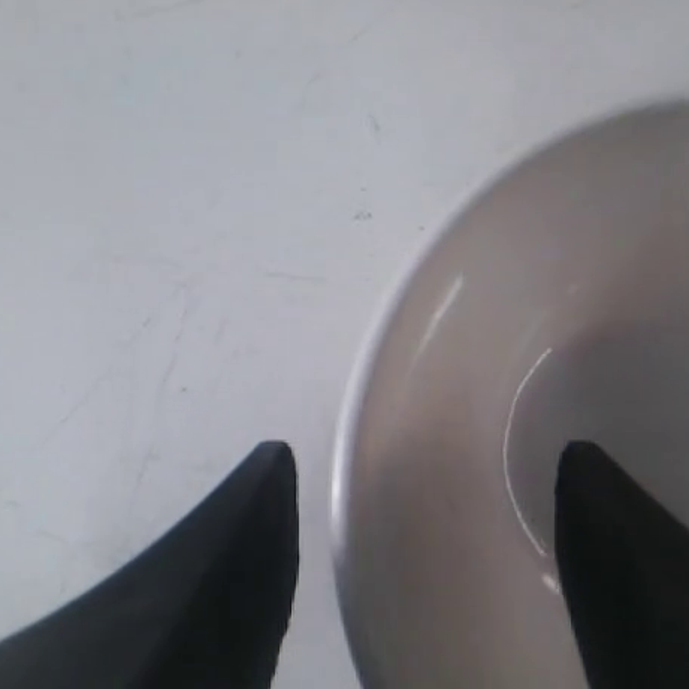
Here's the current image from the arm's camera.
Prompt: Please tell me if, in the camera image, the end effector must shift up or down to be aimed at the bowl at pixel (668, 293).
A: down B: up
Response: B

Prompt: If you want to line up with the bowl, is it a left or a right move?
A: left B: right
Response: B

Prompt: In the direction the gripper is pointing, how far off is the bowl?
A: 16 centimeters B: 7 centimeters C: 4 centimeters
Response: C

